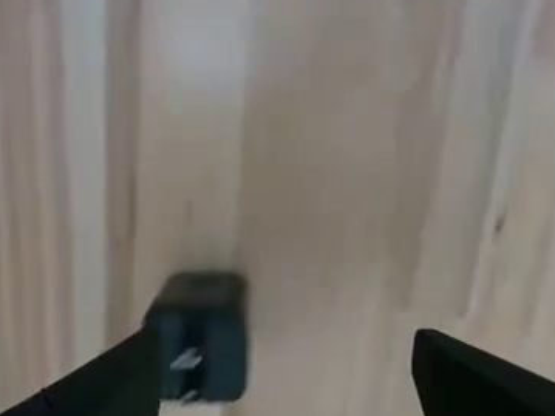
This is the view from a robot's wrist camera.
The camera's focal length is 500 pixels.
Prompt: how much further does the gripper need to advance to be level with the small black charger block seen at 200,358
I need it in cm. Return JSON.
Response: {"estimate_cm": 4}

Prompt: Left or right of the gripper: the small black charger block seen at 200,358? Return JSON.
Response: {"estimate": "left"}

